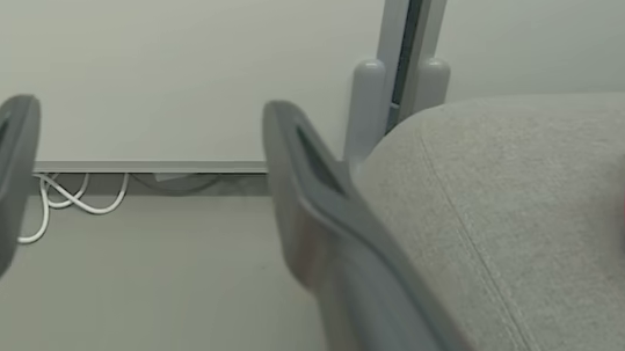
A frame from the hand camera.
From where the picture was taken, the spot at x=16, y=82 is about 688 mm away.
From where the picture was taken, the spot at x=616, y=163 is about 399 mm away.
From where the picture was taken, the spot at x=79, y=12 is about 649 mm away.
